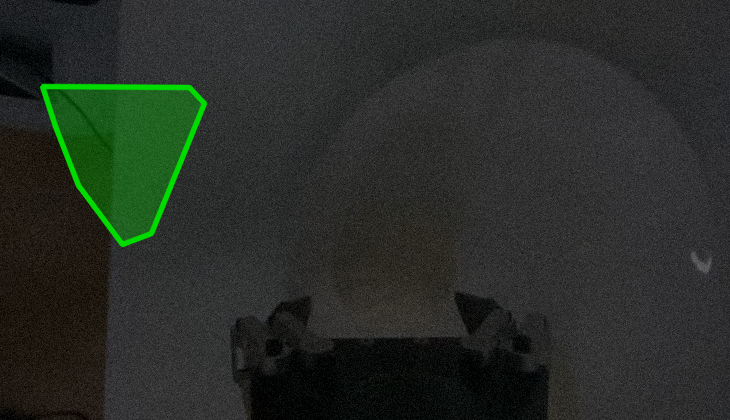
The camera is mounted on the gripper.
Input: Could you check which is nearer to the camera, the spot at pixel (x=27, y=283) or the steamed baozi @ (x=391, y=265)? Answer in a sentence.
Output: The steamed baozi @ (x=391, y=265) sits closer.
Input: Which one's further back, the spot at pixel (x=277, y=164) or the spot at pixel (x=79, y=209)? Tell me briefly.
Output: The spot at pixel (x=79, y=209), by depth.
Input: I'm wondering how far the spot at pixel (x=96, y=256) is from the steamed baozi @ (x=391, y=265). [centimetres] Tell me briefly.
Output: 99.4 centimetres
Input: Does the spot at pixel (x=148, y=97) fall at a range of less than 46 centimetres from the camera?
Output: yes
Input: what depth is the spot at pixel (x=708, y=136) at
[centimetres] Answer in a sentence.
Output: It's roughly 30.9 centimetres from the lens.
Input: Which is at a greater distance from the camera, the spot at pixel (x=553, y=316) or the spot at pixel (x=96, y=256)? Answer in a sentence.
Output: My answer is the spot at pixel (x=96, y=256).
